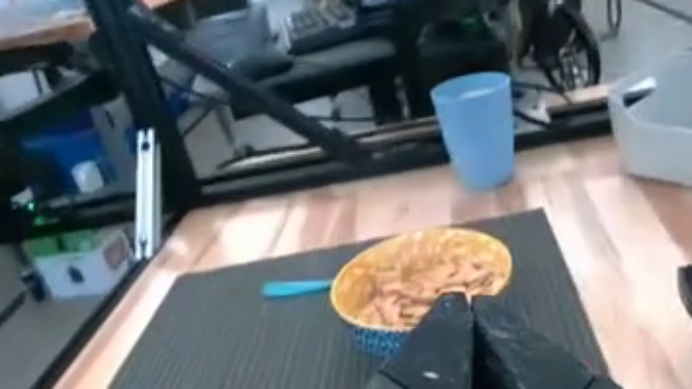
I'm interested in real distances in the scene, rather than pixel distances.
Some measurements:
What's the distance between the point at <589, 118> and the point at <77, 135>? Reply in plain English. About 2.332 m.
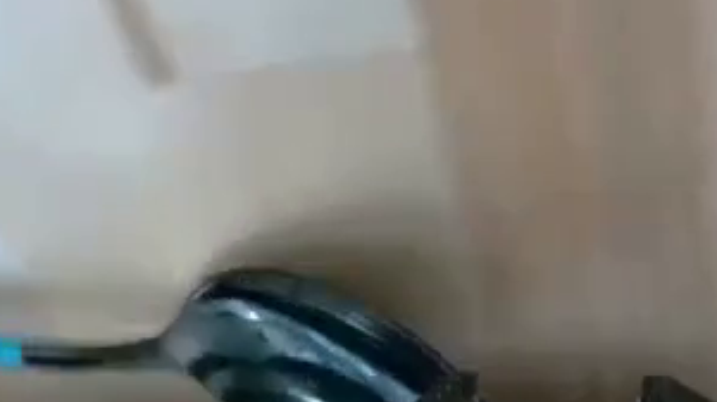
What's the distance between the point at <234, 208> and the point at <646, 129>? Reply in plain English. About 0.063 m.
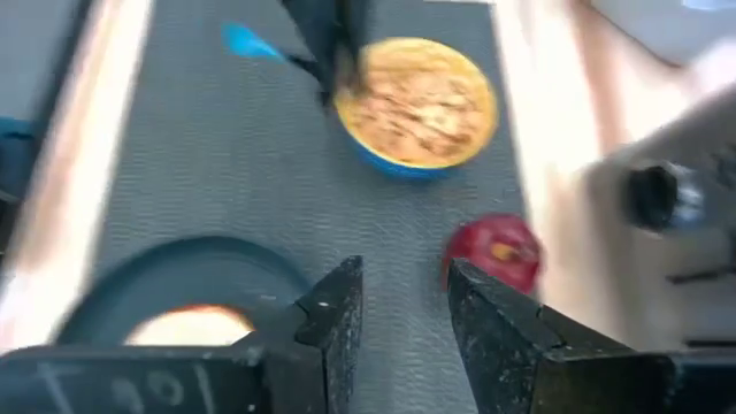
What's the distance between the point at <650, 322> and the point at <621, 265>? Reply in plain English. About 0.048 m.
